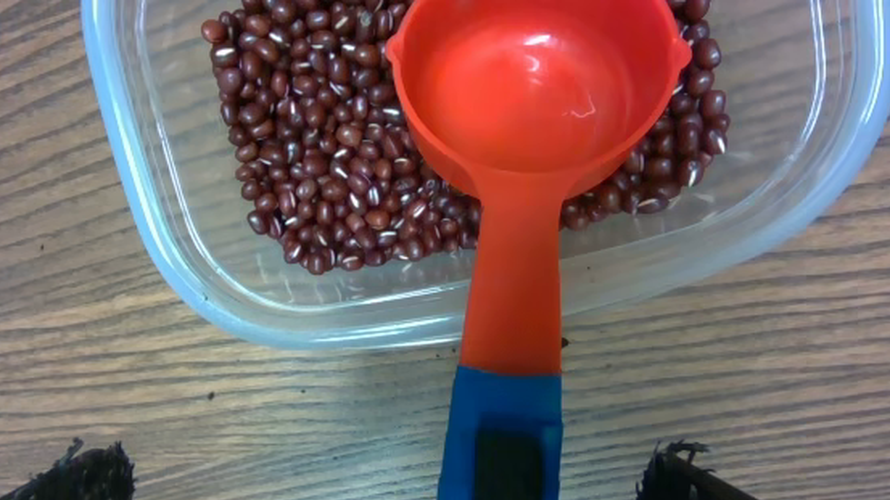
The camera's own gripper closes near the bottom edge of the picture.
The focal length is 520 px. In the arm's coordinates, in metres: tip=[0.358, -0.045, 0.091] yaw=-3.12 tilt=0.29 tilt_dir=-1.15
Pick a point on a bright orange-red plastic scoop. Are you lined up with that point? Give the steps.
Bright orange-red plastic scoop: pixel (535, 79)
Going straight down, the gripper lands at: (423, 340)
Error right in the picture: about 0.032 m
Error up in the picture: about 0.081 m
Picture right, in the arm's axes = (cos(yaw), sin(yaw)) = (cos(-3.12), sin(-3.12)) = (-1.000, -0.022)
Picture up, in the arm's axes = (-sin(yaw), cos(yaw)) = (0.022, -1.000)
Move = error right * picture right + error up * picture up = 0.032 * (-1.000, -0.022) + 0.081 * (0.022, -1.000) = (-0.030, -0.082) m
Goal = tip + move = (0.358, -0.045) + (-0.030, -0.082) = (0.328, -0.127) m
Length of the move = sqrt((-0.030)^2 + (-0.082)^2) = 0.087 m
Lined up (within 0.02 m)? 0.087 >= 0.02, so no
